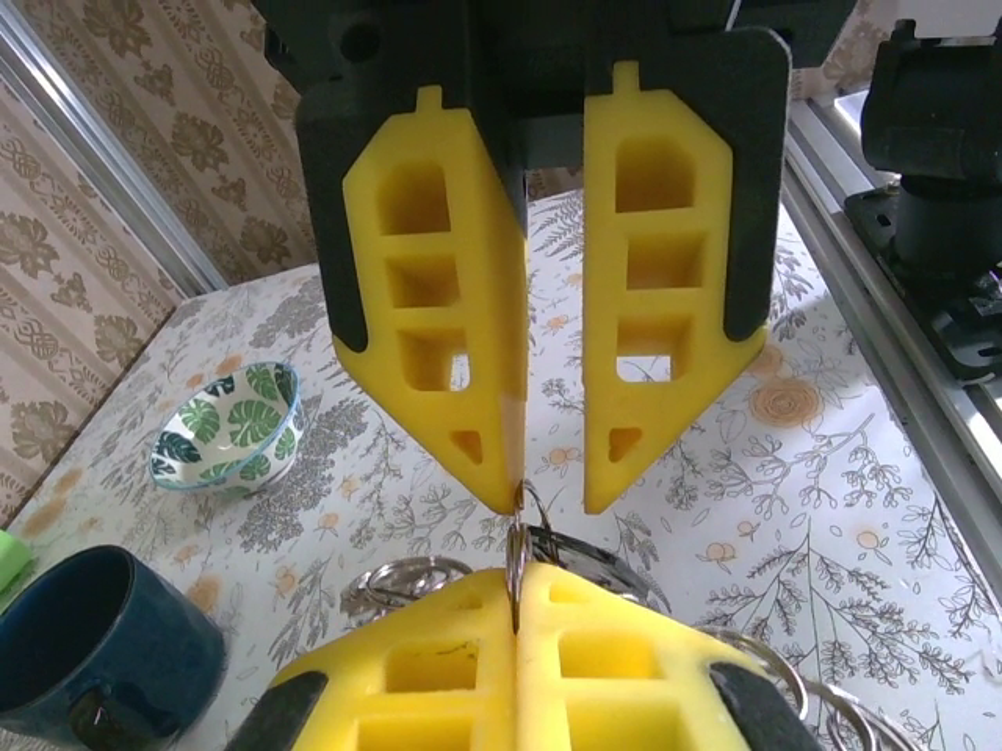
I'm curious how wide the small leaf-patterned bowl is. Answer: About 115 mm.
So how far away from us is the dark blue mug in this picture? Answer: About 287 mm.
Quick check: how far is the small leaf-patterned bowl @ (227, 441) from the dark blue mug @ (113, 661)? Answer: About 223 mm.
